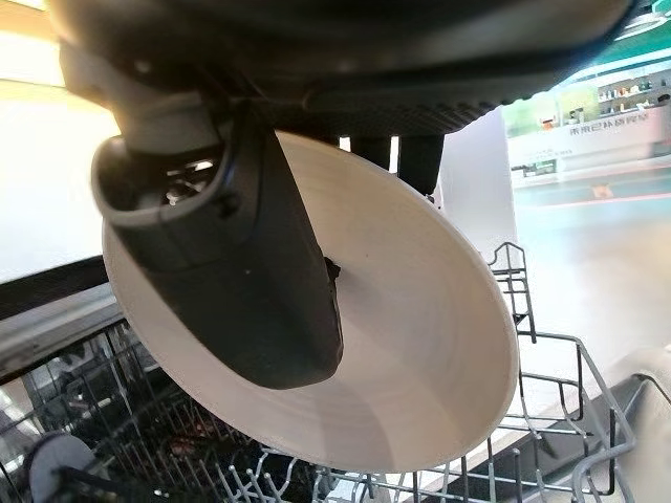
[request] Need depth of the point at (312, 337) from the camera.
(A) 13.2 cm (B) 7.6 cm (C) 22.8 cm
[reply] B
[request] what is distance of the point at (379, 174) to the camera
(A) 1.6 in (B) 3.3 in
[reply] B
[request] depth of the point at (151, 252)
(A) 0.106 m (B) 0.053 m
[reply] B
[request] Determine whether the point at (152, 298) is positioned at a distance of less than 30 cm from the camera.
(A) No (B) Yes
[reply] B
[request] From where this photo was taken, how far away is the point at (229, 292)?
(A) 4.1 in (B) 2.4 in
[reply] B
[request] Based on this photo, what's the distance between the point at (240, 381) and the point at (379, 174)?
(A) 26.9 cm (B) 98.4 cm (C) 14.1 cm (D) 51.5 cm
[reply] C
